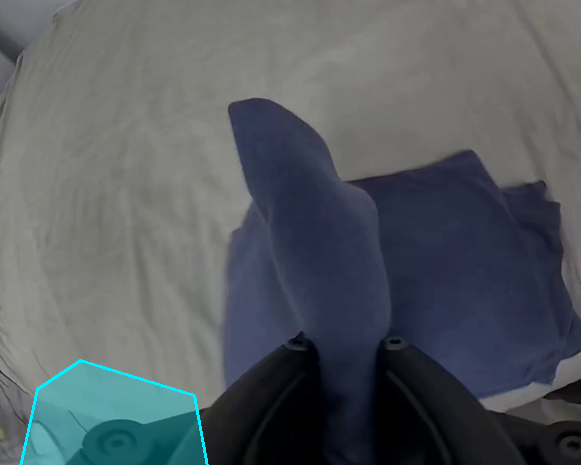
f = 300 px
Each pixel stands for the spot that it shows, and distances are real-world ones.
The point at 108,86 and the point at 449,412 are 50.6 cm apart.
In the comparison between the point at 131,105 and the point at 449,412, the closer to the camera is the point at 449,412.
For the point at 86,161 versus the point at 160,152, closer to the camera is the point at 160,152.
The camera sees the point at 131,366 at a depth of 27.0 cm.
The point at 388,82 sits 22.9 cm from the camera.
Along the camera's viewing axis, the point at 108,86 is 36.5 cm out.
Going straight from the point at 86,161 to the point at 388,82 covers 38.3 cm.
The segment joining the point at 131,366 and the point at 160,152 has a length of 22.3 cm.
